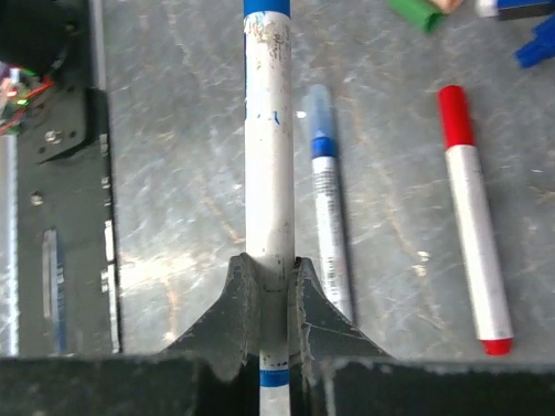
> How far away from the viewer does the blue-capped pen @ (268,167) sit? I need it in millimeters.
142 mm
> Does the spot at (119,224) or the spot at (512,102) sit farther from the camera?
the spot at (119,224)
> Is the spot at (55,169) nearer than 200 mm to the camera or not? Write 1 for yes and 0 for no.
0
